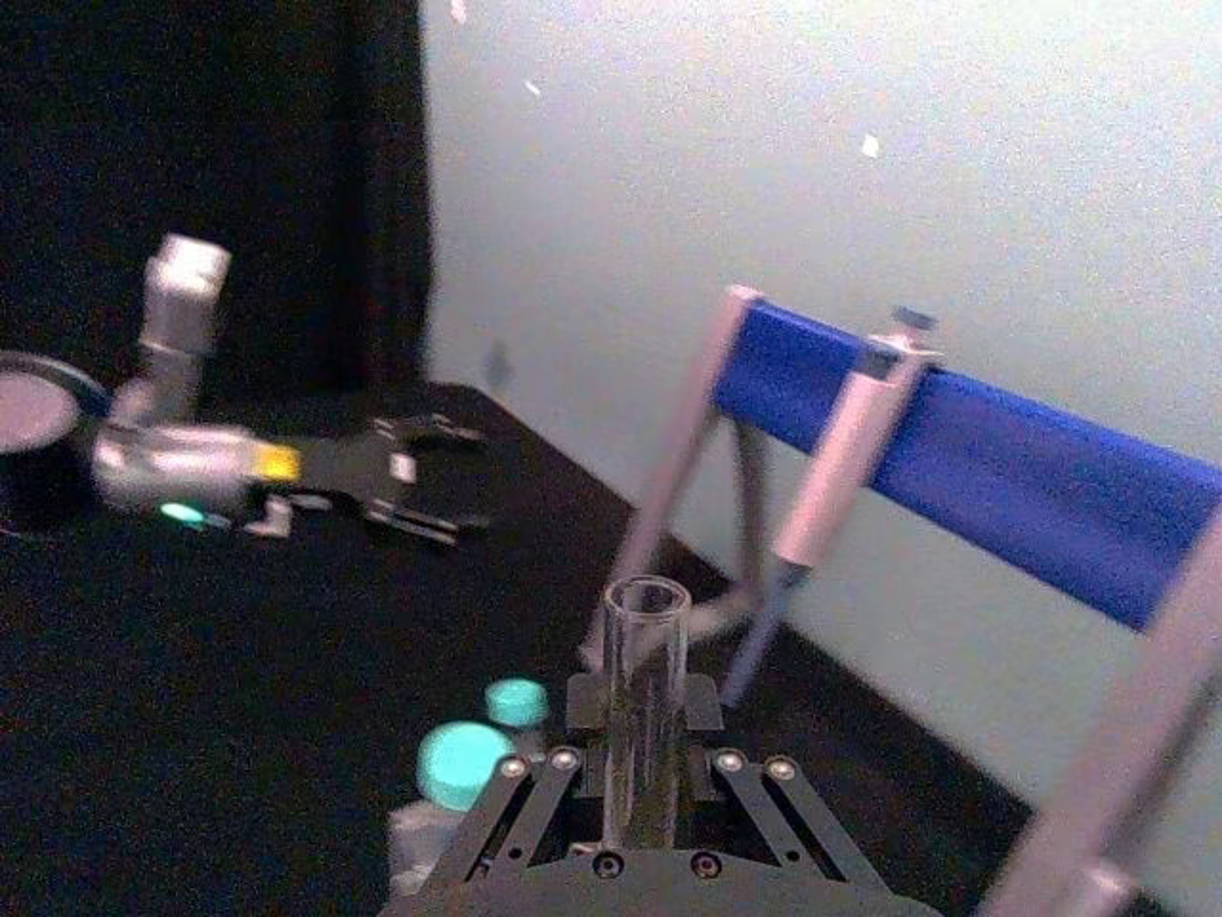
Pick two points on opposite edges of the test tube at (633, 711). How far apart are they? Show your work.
True size: about 1.4 cm
Endpoints: (608, 711), (682, 711)
Apparent size = 682 - 608 = 74 px
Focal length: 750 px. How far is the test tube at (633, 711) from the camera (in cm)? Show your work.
Depth = focal length * true size / apparent size = 750 * 1.4 / 74 = 14.2 cm
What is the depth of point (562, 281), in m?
0.806
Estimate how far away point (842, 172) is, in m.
0.506
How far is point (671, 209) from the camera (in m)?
0.651
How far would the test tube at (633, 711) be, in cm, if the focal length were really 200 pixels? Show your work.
Depth = focal length * true size / apparent size = 200 * 1.4 / 74 = 3.8 cm
